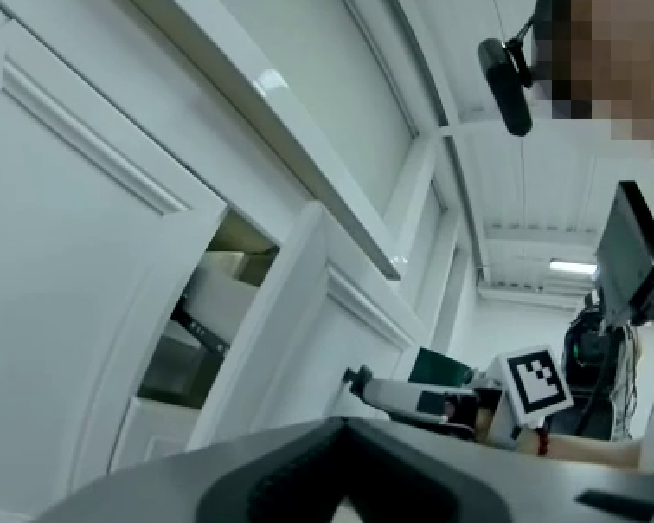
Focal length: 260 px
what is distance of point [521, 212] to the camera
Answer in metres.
~2.58m
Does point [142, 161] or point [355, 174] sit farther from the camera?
point [355, 174]
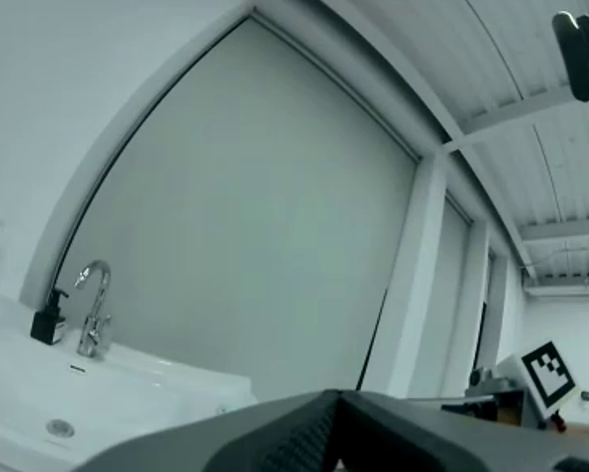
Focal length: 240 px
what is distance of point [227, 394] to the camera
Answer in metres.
~0.65m
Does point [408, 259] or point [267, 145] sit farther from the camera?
point [408, 259]
